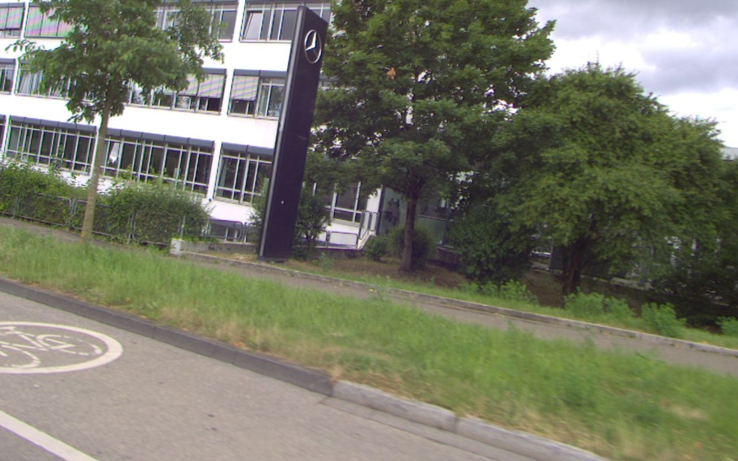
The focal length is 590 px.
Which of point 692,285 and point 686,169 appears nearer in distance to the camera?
point 686,169

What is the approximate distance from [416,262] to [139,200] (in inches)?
400

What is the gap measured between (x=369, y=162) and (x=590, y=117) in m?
5.38

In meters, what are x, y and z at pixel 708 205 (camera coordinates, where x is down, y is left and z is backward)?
(-0.58, -7.96, -14.88)

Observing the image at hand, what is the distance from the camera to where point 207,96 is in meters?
30.0

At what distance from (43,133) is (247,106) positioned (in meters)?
15.9

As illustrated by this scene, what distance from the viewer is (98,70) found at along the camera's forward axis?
28.3 ft

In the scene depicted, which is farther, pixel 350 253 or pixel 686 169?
pixel 350 253

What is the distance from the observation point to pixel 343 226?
26590mm

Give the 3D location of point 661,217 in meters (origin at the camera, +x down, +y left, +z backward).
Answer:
(-0.29, -6.11, -13.18)

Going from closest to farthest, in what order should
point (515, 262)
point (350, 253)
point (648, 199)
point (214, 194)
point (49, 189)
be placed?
point (648, 199), point (515, 262), point (49, 189), point (350, 253), point (214, 194)

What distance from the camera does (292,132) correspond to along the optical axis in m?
14.7

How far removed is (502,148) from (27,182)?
1407 cm

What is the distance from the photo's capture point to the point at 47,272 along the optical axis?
23.1 feet

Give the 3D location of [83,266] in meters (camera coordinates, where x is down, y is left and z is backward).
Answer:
(0.48, 3.96, -7.90)

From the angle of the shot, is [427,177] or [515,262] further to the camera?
[427,177]

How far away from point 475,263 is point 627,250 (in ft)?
12.4

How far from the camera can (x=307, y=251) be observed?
17.9 m

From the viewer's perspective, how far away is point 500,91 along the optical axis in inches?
645

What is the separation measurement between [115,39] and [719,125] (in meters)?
14.2

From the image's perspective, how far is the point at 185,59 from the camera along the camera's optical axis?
32.4ft

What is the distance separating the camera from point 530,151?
15.2 meters

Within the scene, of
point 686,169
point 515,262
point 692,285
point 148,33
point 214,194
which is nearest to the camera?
point 148,33
